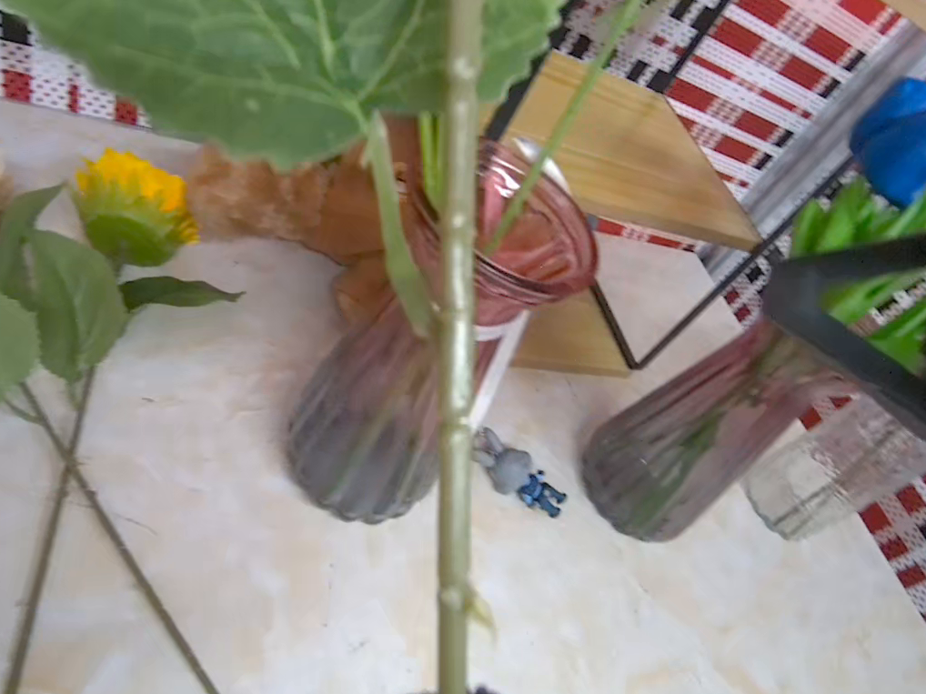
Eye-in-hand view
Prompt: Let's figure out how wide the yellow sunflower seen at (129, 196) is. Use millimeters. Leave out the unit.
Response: 68

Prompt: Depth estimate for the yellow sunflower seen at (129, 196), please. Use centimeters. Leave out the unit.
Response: 38.9

